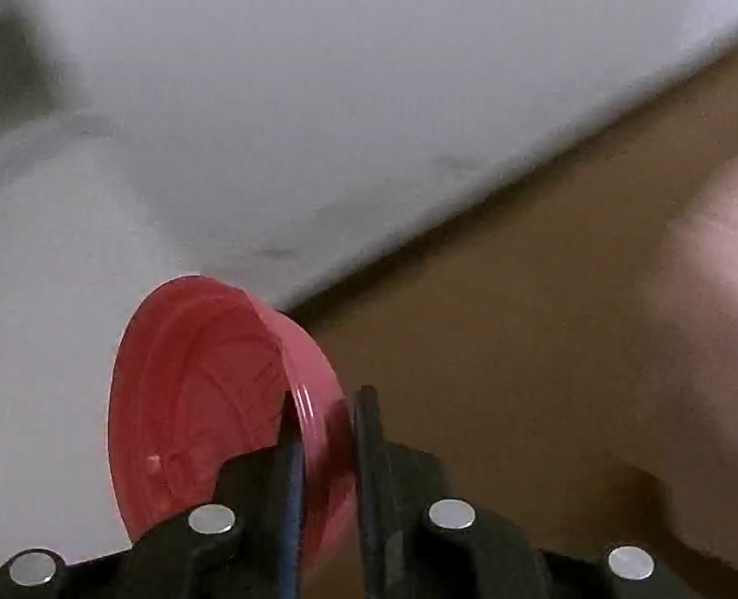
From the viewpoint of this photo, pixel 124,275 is 30 centimeters away.
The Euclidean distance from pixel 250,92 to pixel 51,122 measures 37 centimeters.
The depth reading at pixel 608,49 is 121 centimeters.
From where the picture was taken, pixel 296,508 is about 9 centimeters away.
